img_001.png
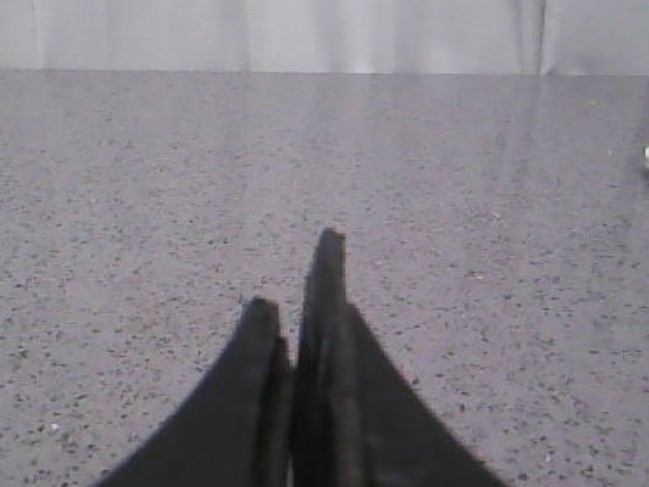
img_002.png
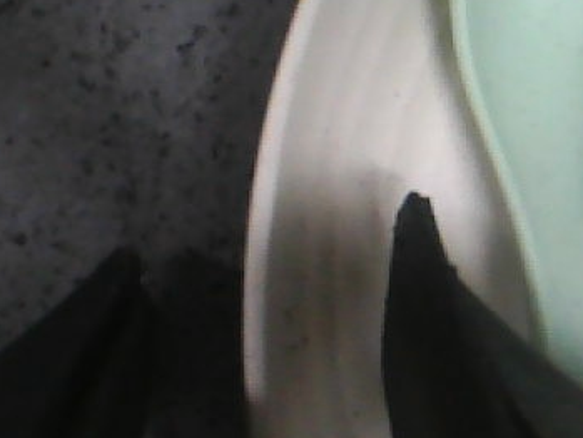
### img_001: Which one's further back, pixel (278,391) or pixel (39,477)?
Pixel (39,477).

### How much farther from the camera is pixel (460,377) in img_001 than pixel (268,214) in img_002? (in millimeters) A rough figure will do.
195 mm.

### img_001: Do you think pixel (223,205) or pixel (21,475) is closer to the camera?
Pixel (21,475).

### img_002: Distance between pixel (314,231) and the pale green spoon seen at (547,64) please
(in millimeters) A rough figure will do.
Roughly 46 mm.

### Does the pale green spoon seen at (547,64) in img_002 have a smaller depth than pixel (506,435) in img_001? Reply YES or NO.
YES.

